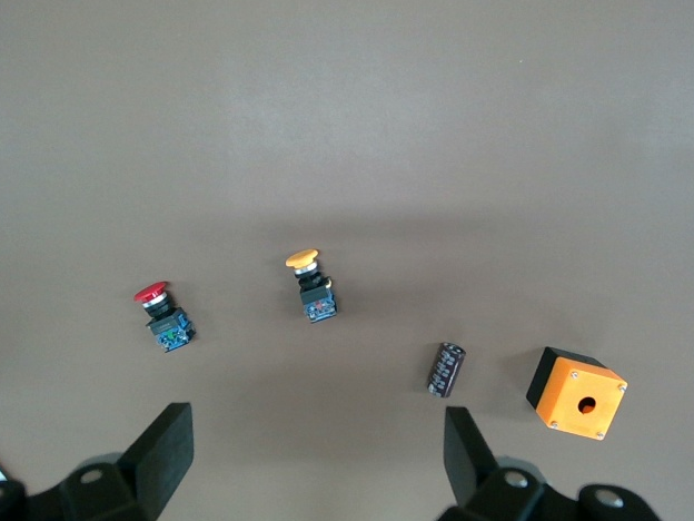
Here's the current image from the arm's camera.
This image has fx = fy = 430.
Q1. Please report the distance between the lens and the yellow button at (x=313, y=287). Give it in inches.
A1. 19.7 inches from the camera.

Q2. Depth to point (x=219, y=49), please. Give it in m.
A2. About 0.464 meters from the camera.

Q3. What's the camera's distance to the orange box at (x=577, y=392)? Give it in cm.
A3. Close to 48.8 centimeters.

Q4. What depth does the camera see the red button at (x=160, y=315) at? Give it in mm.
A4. Roughly 508 millimeters from the viewpoint.

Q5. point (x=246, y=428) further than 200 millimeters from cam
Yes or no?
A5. Yes

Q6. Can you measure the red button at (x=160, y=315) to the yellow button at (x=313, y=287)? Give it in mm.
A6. Roughly 183 millimeters in a straight line.

